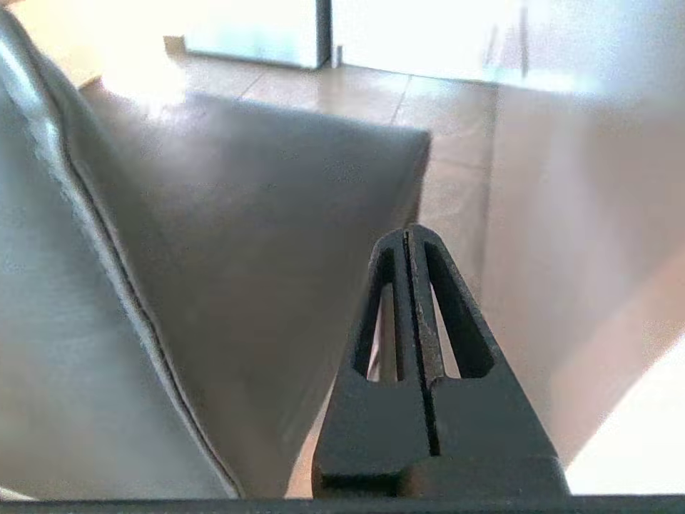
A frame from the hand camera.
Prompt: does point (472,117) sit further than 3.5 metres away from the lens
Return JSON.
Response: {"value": false}

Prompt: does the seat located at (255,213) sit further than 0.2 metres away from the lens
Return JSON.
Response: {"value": true}

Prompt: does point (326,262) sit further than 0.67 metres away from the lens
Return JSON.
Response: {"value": false}

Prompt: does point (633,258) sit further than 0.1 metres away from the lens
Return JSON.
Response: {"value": true}

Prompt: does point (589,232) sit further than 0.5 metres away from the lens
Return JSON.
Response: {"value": false}

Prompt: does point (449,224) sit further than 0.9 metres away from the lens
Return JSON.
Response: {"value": true}

